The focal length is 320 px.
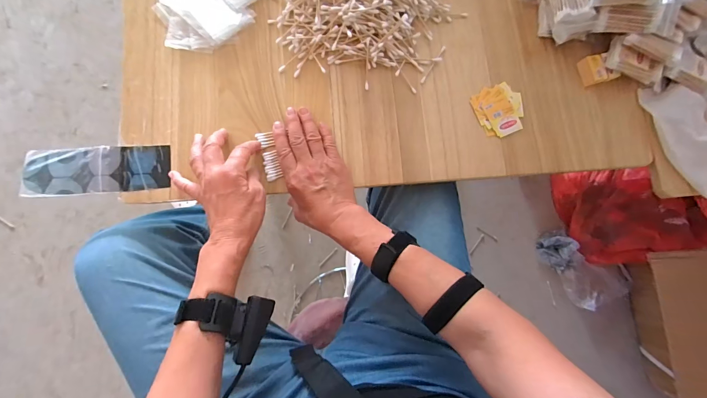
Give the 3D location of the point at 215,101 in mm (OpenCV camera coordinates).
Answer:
(-196, -139, 453)

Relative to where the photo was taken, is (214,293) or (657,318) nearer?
(214,293)

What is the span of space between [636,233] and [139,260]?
1.14 meters

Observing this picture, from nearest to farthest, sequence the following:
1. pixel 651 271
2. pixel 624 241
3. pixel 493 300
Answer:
pixel 493 300 < pixel 651 271 < pixel 624 241

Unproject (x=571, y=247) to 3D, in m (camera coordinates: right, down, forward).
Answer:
(0.643, 0.142, 0.938)

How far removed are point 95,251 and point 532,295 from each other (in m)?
1.06

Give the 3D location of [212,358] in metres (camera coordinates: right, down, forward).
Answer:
(-0.132, 0.150, 0.299)

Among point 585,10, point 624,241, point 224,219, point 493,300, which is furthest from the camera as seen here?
point 624,241

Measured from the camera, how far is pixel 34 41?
951 mm

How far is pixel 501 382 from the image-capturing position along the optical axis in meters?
0.26

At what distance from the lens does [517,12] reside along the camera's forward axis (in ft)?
1.66

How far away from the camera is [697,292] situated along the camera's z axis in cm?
71.3

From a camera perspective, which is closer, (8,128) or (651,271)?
(651,271)

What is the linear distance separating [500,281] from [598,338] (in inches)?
11.97

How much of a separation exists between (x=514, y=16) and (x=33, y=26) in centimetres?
130.9

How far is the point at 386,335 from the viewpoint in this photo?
1.329 ft

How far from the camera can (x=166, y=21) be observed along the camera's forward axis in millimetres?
464

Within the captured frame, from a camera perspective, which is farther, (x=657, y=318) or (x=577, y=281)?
(x=577, y=281)

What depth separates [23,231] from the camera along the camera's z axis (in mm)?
883

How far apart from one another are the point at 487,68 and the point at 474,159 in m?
0.15

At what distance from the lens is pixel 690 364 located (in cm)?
74.2

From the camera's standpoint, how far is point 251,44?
1.536ft

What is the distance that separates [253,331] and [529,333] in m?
0.27
